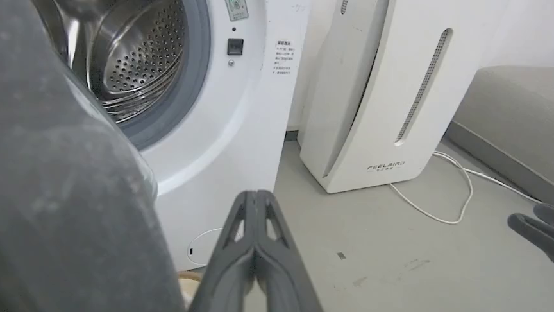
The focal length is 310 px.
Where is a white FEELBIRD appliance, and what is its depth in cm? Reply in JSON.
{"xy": [422, 5], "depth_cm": 63.5}
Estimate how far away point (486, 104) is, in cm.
106.1
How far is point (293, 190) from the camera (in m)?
0.972
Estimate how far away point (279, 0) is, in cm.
39.2
